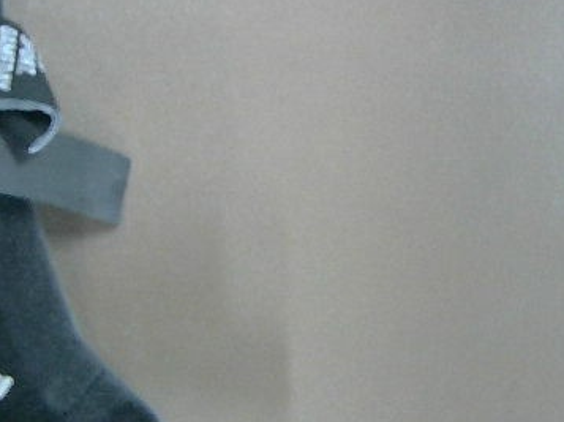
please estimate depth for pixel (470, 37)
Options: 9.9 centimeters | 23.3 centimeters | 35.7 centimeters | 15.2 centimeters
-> 23.3 centimeters
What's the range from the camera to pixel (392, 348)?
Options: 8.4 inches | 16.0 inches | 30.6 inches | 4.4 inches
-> 8.4 inches
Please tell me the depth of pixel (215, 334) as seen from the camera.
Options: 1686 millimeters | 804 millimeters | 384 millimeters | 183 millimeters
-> 183 millimeters
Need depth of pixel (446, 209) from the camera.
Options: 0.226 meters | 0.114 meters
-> 0.226 meters
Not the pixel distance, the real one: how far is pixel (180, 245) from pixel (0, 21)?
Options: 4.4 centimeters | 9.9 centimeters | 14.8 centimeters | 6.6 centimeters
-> 6.6 centimeters
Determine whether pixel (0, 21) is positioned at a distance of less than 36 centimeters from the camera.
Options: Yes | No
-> Yes
